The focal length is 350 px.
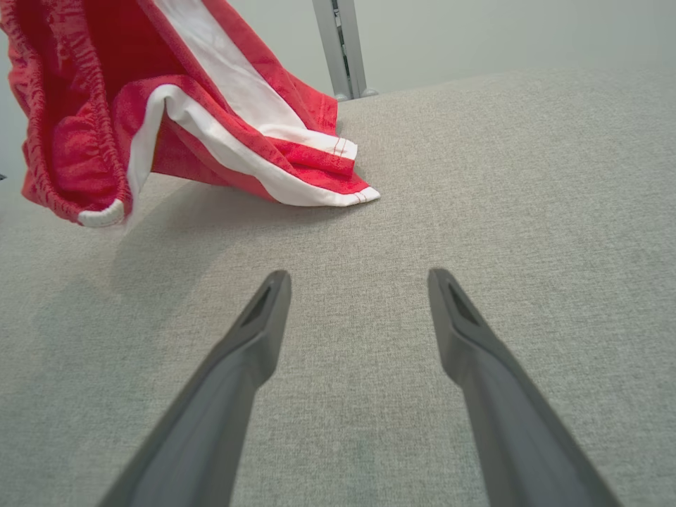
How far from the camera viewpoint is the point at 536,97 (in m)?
0.34

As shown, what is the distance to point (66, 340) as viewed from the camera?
24.6cm

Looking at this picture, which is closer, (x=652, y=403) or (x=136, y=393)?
(x=652, y=403)

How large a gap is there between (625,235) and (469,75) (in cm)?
64.9

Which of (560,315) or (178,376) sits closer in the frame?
(560,315)

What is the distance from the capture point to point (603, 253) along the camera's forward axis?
20.0cm

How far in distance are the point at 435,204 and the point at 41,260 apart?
353mm

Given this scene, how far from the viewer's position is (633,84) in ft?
1.05

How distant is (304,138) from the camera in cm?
26.2

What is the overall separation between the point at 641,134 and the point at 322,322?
29.4 centimetres

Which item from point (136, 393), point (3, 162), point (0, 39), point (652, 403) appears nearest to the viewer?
point (652, 403)

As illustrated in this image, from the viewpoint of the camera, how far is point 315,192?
10.04 inches

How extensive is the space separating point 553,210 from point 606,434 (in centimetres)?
13.7

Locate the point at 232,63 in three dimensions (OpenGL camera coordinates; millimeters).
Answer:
(-77, 139, -252)

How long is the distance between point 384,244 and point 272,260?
80 mm

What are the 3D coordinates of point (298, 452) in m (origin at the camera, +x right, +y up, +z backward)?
(-0.019, -0.099, -0.172)

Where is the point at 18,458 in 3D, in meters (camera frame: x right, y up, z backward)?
(-0.193, -0.124, -0.203)

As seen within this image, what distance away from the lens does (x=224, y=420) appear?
65 millimetres

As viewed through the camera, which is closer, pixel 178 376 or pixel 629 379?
pixel 629 379

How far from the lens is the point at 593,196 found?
230 mm

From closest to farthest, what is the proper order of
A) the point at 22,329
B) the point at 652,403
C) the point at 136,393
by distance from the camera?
the point at 652,403 < the point at 136,393 < the point at 22,329

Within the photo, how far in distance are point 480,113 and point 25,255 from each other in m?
0.46

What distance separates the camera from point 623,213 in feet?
0.71
